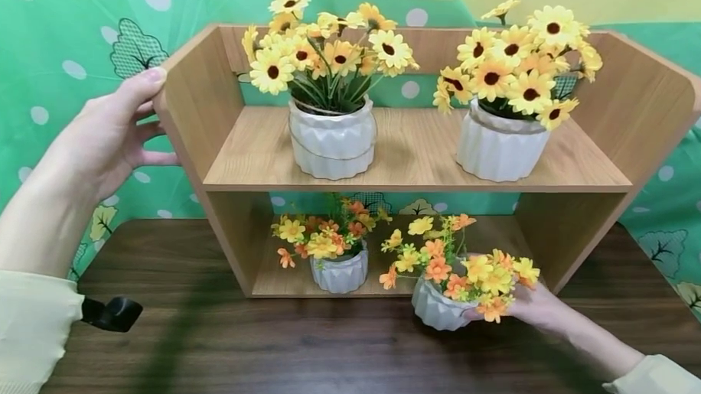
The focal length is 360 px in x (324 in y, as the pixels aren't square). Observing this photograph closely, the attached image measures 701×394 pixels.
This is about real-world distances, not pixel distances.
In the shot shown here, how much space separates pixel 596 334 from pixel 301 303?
401 mm

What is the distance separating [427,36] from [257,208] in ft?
1.269

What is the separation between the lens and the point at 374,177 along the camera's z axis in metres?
0.403

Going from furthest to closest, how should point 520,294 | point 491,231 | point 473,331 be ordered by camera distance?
point 491,231
point 473,331
point 520,294

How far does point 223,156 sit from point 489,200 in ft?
1.620

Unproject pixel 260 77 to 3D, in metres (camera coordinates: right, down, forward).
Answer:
(-0.074, -0.110, 0.310)

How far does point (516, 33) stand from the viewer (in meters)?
0.298

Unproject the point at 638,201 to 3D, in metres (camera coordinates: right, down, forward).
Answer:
(0.518, 0.009, 0.611)

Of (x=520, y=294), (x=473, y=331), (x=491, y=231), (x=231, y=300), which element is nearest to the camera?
(x=520, y=294)

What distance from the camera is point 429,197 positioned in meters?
0.681

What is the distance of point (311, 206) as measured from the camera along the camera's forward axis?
26.99 inches

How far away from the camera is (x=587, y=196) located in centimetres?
45.3

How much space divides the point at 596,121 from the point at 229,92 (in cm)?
48.5

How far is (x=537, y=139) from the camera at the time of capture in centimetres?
35.2

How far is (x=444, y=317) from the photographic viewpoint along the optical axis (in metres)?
0.439

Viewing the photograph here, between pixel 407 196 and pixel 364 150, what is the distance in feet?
1.029

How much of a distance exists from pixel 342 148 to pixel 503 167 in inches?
6.72

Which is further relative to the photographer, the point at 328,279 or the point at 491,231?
the point at 491,231

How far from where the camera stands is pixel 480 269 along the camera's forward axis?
0.360 metres

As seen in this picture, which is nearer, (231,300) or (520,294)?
(520,294)

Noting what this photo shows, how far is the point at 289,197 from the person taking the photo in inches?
26.60

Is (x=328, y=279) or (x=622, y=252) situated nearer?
(x=328, y=279)

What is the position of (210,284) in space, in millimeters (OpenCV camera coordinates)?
(-232, 163, 602)
